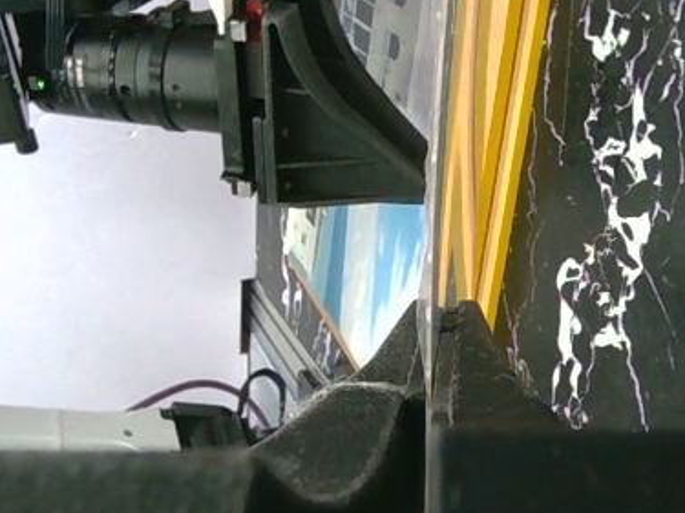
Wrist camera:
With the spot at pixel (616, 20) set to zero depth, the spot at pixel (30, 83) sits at 8 centimetres.
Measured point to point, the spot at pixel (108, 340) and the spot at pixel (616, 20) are 73 centimetres apart.
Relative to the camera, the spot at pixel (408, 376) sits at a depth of 10 centimetres.
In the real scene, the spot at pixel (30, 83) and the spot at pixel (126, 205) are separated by 48 centimetres, point to point.
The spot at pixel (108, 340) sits 92 centimetres from the camera.
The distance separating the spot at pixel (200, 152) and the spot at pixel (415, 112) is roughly 43 centimetres.
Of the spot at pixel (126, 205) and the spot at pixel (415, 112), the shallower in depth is the spot at pixel (415, 112).
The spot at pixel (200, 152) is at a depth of 88 centimetres.
